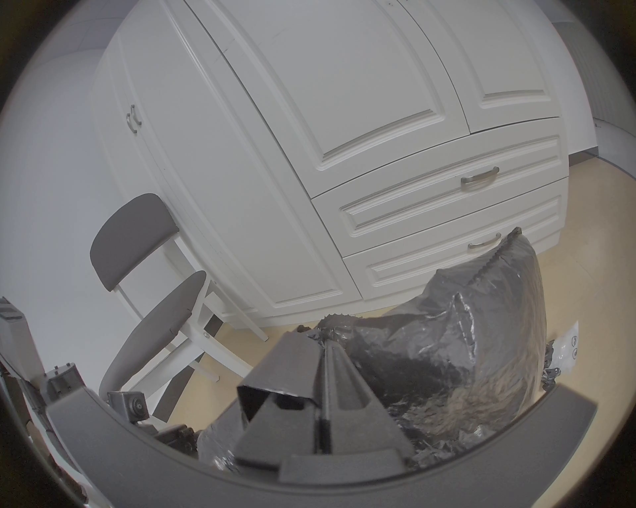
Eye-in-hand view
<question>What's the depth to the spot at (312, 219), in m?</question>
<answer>0.429 meters</answer>
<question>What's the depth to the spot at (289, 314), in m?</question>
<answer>0.693 meters</answer>
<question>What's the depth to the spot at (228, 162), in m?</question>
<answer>0.377 meters</answer>
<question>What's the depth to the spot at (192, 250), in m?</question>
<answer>0.584 meters</answer>
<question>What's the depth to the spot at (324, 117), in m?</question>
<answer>0.293 meters</answer>
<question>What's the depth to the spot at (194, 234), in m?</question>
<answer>0.537 meters</answer>
